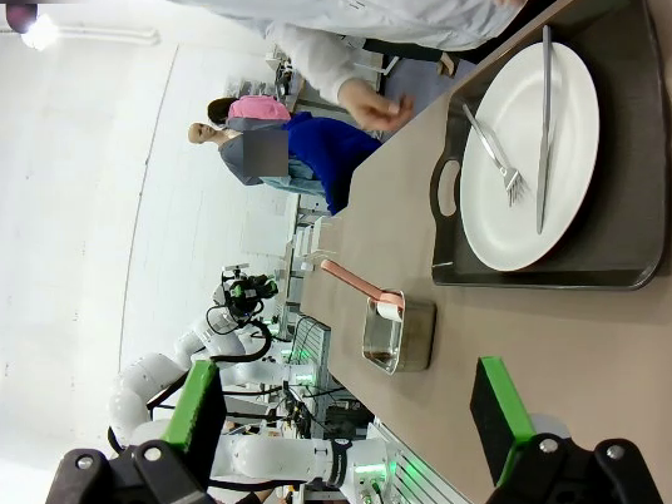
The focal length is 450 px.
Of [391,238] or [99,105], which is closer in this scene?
[391,238]

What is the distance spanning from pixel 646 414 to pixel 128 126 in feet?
15.324

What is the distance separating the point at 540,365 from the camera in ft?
1.355

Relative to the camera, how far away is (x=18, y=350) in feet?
12.567

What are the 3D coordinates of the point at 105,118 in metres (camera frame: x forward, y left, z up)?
(4.028, 2.311, 1.322)

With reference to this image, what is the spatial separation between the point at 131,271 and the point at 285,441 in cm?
364.5

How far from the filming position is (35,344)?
3.891m

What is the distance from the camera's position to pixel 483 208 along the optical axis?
1.772ft

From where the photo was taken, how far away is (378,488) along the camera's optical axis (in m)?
1.033

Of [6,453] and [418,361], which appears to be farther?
[6,453]

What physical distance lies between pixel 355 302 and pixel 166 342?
372.1cm

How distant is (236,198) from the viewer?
4.406 metres

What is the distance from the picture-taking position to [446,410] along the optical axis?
0.580 m

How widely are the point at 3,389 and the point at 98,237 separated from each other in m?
2.023

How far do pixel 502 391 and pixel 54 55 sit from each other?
205.14 inches

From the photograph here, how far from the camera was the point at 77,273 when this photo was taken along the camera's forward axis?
157.83 inches

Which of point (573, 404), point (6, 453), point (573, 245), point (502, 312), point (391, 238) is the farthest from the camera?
point (6, 453)

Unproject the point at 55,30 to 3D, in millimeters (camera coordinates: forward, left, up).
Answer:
(3750, 2977, 2304)

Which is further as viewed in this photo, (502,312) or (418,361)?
(418,361)

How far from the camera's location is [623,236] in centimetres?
32.6

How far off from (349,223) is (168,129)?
355.6 cm

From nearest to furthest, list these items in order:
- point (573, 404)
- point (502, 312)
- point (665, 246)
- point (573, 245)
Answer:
1. point (665, 246)
2. point (573, 404)
3. point (573, 245)
4. point (502, 312)

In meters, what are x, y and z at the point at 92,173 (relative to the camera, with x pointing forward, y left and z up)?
(4.017, 2.413, 0.764)
